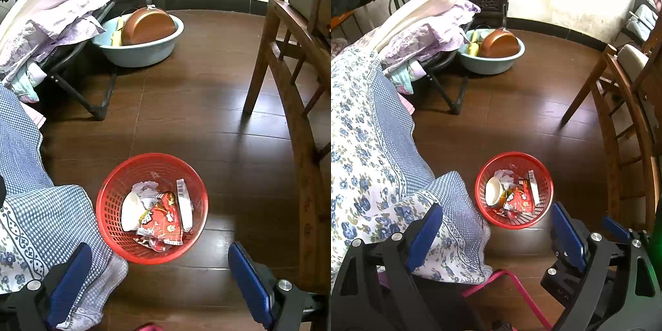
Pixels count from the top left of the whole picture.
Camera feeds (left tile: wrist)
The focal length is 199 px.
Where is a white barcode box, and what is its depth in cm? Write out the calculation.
Location: (184, 203)
Endpoints: (181, 178), (189, 230)
Apparent size = √((189 − 181)² + (230 − 178)²) = 53 px
Physical size ≈ 10.6 cm
Depth = focal length × physical size ÷ apparent size = 199 × 10.6 ÷ 53 = 39.8 cm
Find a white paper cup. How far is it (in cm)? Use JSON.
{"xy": [129, 213], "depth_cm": 44.1}
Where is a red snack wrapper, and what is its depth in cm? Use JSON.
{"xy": [163, 222], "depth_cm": 38.2}
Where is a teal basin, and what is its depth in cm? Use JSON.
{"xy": [141, 53], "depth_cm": 61.4}
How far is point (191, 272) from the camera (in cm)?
48.3
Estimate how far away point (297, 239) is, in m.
0.459
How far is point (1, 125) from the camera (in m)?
0.349
